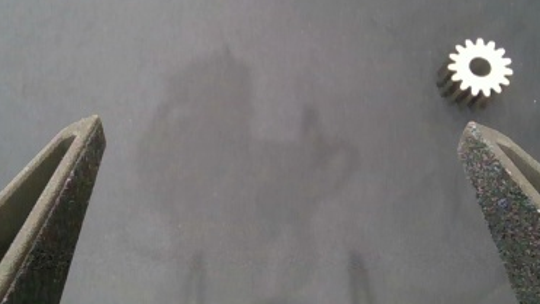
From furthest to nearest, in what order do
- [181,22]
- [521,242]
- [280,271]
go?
[181,22] > [280,271] > [521,242]

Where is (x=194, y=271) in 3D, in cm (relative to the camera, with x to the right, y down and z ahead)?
(-5.1, 8.0, 31.5)

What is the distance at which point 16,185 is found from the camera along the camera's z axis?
9.0 centimetres

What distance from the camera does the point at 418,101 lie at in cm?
34.6

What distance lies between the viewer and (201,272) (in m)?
0.314

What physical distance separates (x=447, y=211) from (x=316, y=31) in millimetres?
161

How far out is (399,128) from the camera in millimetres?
341

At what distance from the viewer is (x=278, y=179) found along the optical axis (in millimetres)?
331

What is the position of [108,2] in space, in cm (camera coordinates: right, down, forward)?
(-12.8, -11.9, 36.6)

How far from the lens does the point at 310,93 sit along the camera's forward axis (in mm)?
348

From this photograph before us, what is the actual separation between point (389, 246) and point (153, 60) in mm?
216

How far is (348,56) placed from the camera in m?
0.356

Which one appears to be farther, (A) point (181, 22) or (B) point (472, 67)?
(A) point (181, 22)

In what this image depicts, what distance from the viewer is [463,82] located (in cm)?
32.2

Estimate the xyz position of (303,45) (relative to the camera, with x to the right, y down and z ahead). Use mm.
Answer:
(25, -80, 358)

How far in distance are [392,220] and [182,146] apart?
0.154 m

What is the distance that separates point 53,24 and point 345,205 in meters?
0.263

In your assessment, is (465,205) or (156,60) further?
(156,60)

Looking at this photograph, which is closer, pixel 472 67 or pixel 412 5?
pixel 472 67

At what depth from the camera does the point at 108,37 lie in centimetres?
35.8

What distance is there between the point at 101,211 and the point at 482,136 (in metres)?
0.270

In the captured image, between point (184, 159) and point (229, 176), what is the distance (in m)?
0.035

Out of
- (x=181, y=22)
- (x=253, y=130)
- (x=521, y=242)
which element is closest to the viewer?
(x=521, y=242)
